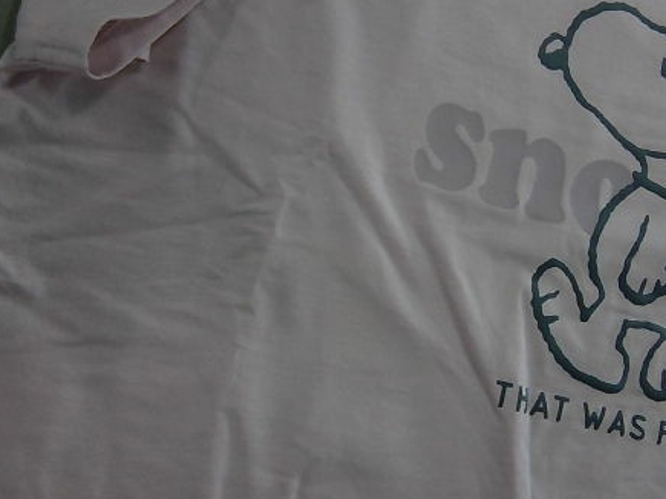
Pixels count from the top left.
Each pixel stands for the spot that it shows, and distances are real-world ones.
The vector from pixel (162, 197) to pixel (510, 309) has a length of five inches.
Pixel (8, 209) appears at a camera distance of ten inches.
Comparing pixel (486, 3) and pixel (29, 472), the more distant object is pixel (486, 3).
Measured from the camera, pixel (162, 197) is ten inches away.
